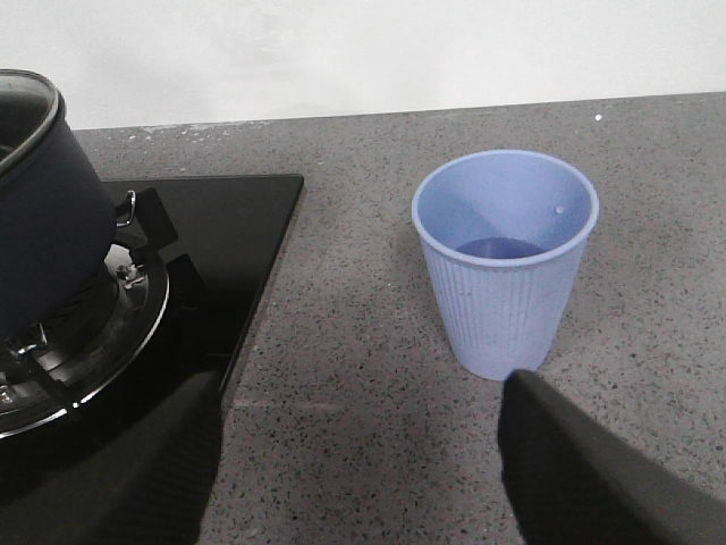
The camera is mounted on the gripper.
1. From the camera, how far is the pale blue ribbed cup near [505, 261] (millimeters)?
229 millimeters
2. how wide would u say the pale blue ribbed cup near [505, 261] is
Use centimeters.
7.3 centimeters
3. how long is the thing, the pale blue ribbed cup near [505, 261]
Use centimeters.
11.1 centimeters
